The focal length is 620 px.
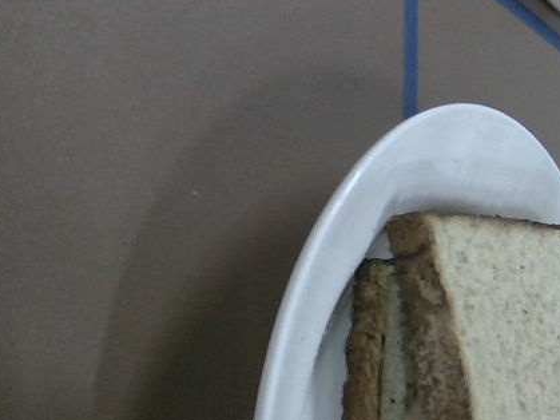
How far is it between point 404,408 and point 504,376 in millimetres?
31

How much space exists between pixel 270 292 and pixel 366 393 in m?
0.041

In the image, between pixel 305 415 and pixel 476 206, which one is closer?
pixel 305 415

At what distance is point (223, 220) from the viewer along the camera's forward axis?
0.172 meters

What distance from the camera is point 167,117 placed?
0.161 metres

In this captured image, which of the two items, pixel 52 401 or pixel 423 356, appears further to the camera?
pixel 423 356

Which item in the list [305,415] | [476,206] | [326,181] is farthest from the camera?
[476,206]

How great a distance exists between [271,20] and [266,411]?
119mm

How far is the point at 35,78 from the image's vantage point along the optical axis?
0.447 ft

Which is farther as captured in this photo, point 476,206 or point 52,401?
point 476,206

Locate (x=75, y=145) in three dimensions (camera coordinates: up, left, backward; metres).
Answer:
(0.015, 0.047, -0.142)

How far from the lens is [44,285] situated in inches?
5.23

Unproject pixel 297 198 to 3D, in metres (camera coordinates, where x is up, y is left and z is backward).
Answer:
(0.003, -0.005, -0.195)

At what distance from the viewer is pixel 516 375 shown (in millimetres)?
189

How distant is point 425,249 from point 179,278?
69 mm

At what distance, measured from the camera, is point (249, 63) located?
0.606ft

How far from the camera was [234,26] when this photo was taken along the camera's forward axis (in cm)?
18.2

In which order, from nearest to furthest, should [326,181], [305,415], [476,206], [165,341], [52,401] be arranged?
1. [52,401]
2. [165,341]
3. [305,415]
4. [326,181]
5. [476,206]

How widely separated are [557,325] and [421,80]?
0.107 metres

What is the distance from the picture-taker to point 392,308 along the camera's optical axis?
7.25 inches

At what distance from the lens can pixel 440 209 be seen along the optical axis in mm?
214

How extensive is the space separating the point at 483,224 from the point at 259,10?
9.5cm

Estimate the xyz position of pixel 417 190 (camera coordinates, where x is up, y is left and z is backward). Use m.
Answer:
(0.006, -0.043, -0.198)
